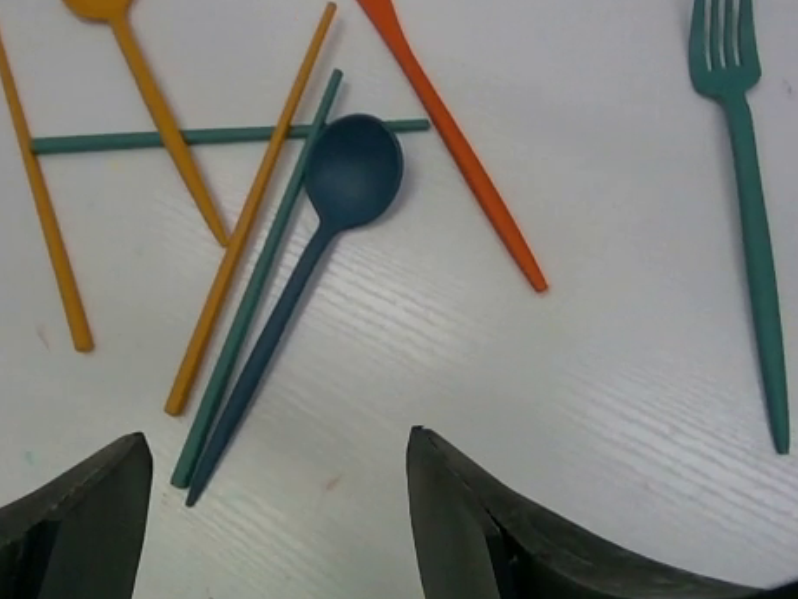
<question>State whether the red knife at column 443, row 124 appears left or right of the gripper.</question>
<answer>The red knife at column 443, row 124? right.</answer>
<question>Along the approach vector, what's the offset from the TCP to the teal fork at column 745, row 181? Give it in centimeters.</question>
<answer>Looks like 12.4cm.</answer>
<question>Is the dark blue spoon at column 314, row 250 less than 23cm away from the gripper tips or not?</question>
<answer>yep</answer>
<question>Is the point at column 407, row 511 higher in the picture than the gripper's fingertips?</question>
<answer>Nope.</answer>
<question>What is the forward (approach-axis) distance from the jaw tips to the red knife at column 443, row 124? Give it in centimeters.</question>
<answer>I'd say 16.9cm.</answer>
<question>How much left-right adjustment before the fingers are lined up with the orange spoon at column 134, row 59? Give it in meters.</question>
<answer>Something like 0.070m left.</answer>
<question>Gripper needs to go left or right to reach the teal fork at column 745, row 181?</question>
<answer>The teal fork at column 745, row 181? right.</answer>
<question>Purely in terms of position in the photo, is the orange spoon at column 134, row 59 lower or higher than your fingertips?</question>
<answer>The orange spoon at column 134, row 59 is higher in the photo.</answer>
